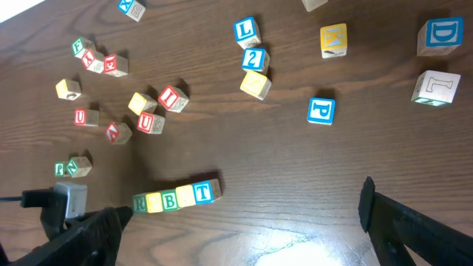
(1) A pointer held at the yellow cube at pixel (334, 38) should indicate the yellow block at pixel (185, 191). Which way in the image does it aim horizontally, left or right?
(A) left
(B) right
Solution: (A) left
(2) To widen the gap between the yellow cube at pixel (334, 38) and the yellow block at pixel (185, 191) by moving only the yellow cube at pixel (334, 38), should it be shoved left or right in the image?
(A) left
(B) right
Solution: (B) right
(3) Moving sideways, through which edge could the blue-framed cube at pixel (321, 113) leave the frame after the shorter trip: left or right?
(A) right
(B) left
Solution: (A) right
